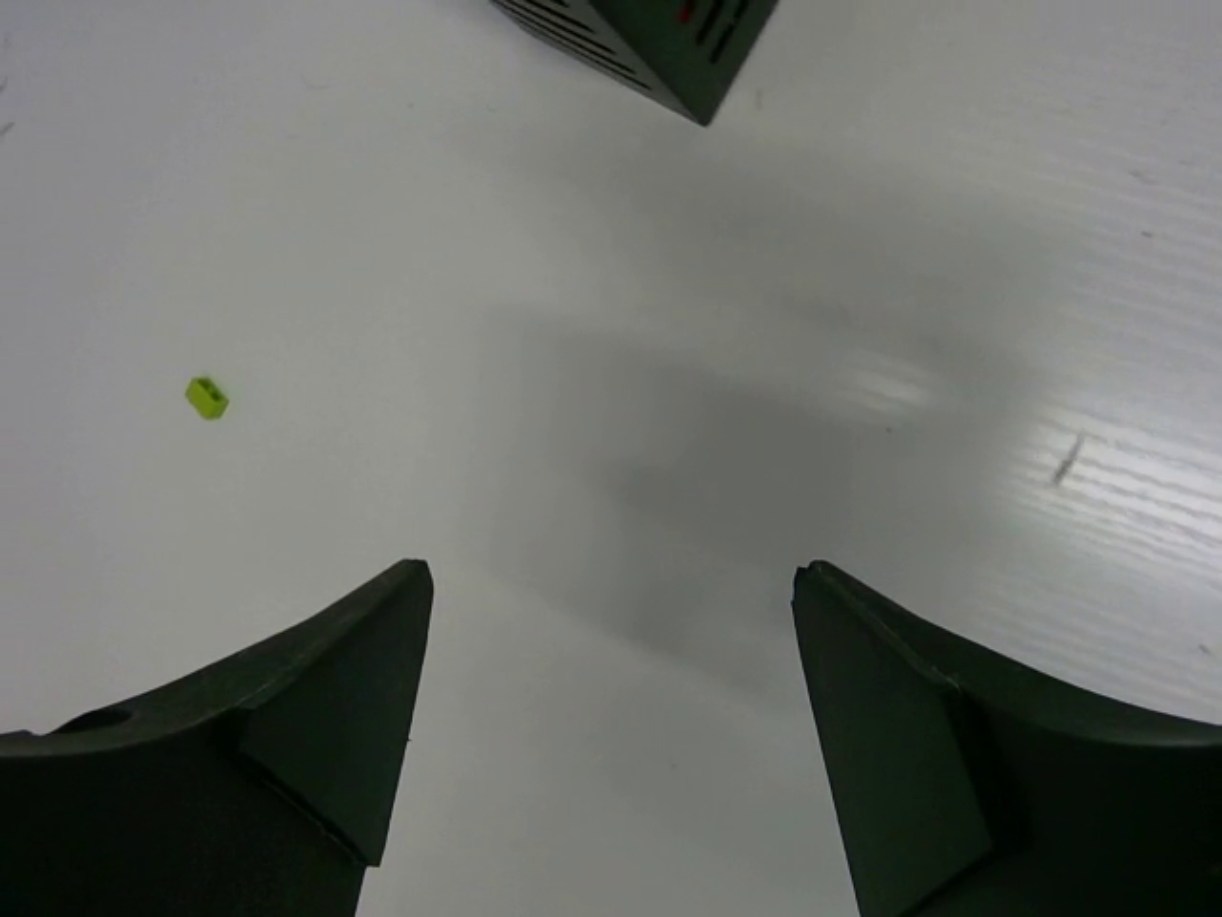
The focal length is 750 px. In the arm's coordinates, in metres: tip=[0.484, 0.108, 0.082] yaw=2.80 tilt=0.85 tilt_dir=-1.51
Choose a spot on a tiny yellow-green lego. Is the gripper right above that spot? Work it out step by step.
Tiny yellow-green lego: at (205, 396)
Where the gripper would land: (734, 511)
Offset right in the image ≈ -0.224 m
Offset up in the image ≈ 0.037 m
Image right, in the arm's axes = (cos(yaw), sin(yaw)) = (cos(2.80), sin(2.80)) = (-0.942, 0.335)
Image up, in the arm's axes = (-sin(yaw), cos(yaw)) = (-0.335, -0.942)
Move = offset right × image right + offset up × image up = -0.224 × (-0.942, 0.335) + 0.037 × (-0.335, -0.942) = (0.199, -0.110) m
Target = tip + move = (0.484, 0.108) + (0.199, -0.110) = (0.683, -0.002) m
Length of the move = √(0.199² + (-0.110)²) = 0.227 m
Lined up (within 0.02 m)? 0.227 ≥ 0.02, so no
